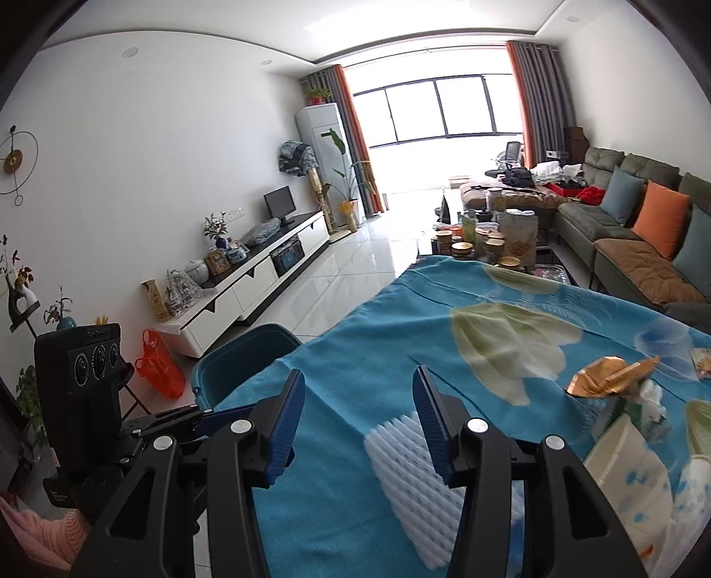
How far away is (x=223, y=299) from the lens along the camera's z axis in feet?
5.429

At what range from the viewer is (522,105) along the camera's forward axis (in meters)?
2.150

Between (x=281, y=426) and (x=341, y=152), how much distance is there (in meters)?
3.433

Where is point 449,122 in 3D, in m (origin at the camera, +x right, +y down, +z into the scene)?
(1.607, -3.253, 3.762)

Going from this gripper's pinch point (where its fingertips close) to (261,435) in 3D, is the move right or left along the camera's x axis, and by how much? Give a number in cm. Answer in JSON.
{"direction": "left", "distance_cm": 3.1}

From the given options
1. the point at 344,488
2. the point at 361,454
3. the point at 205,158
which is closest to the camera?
the point at 344,488

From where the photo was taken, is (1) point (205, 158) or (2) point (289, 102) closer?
(1) point (205, 158)

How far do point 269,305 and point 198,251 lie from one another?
2.370 feet

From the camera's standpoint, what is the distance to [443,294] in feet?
1.164

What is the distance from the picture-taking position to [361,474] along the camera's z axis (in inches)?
7.05

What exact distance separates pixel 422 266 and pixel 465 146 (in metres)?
4.763

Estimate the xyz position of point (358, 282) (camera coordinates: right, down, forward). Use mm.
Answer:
(4, -194, 2093)

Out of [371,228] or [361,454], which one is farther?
[371,228]

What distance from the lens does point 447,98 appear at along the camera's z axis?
350.3 cm

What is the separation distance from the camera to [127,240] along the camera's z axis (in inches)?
48.54

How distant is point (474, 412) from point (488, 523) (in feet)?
0.580

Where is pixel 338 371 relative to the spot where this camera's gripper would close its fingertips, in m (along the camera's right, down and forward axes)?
(-0.021, 0.029, 0.149)

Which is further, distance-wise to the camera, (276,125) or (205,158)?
(276,125)

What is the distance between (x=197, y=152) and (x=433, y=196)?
3.524 metres

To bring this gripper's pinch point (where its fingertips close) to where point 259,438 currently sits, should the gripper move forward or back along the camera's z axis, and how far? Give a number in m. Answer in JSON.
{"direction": "back", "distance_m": 0.055}

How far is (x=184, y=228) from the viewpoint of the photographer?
165.0 centimetres

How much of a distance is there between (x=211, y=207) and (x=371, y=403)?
2.217m

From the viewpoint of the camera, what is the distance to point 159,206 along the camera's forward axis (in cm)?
143.3

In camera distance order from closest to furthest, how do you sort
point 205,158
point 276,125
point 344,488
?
point 344,488, point 205,158, point 276,125

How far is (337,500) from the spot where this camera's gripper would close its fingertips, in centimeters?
10.9

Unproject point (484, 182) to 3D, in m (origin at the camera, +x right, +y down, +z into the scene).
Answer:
(1.385, -1.380, 2.540)

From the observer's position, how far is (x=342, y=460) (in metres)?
0.192
